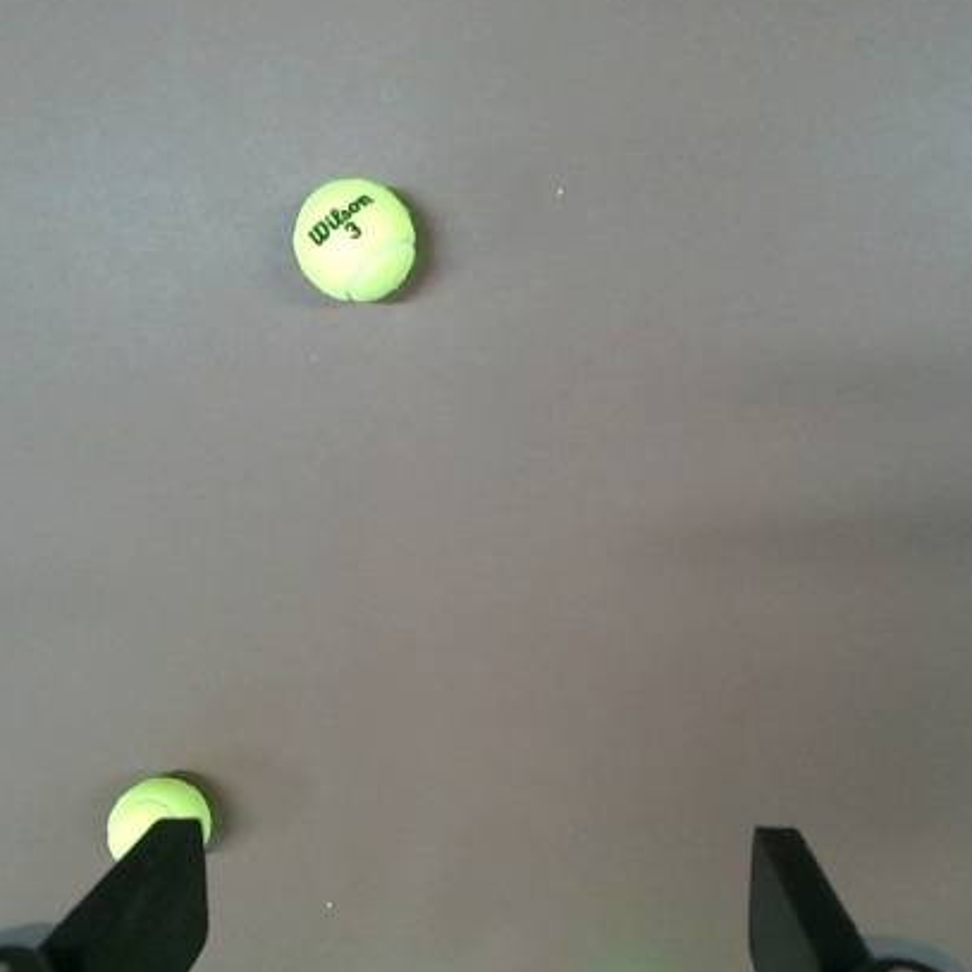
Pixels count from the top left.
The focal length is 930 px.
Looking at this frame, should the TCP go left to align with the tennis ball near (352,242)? yes
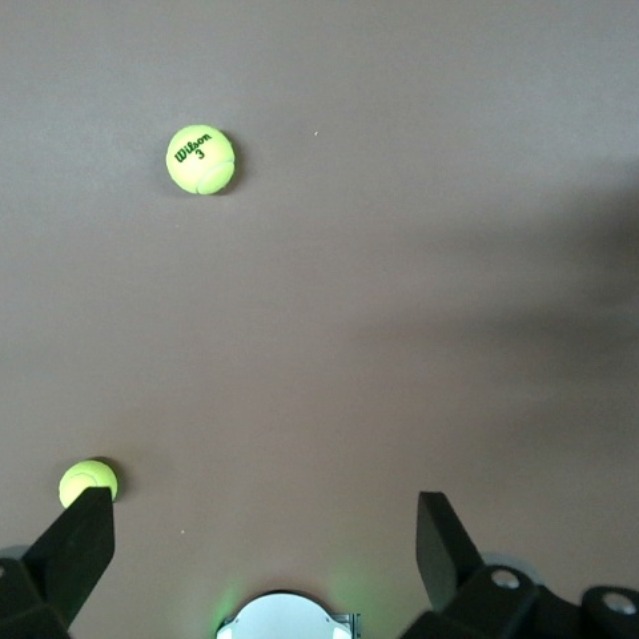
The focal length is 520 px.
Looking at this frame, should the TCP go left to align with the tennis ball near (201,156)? yes
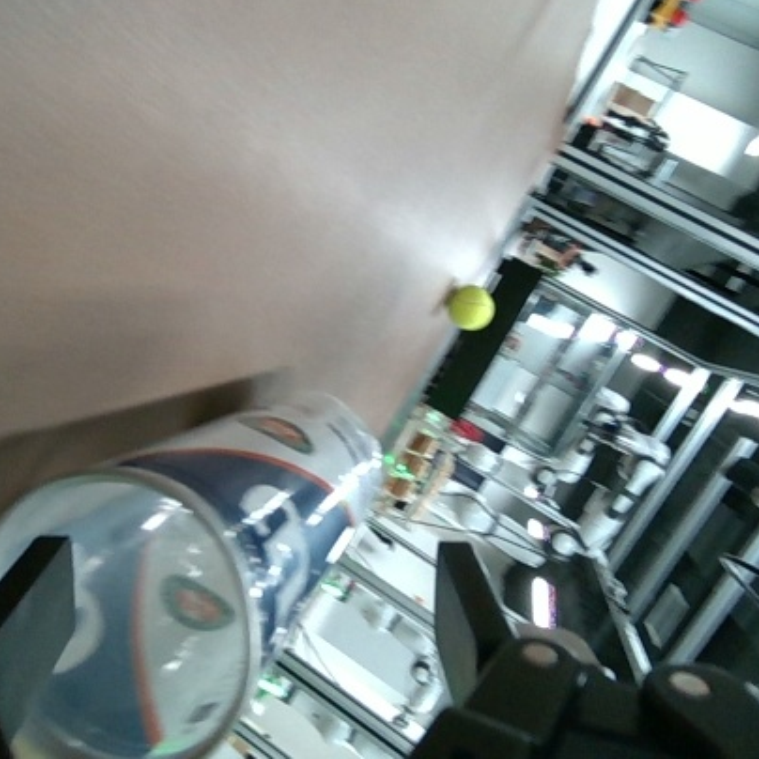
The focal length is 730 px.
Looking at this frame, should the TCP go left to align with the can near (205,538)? yes
